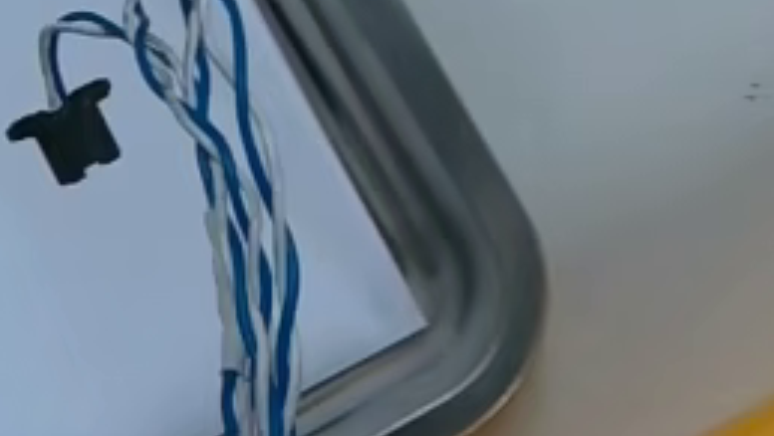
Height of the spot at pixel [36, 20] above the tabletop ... 0 mm
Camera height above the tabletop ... 309 mm
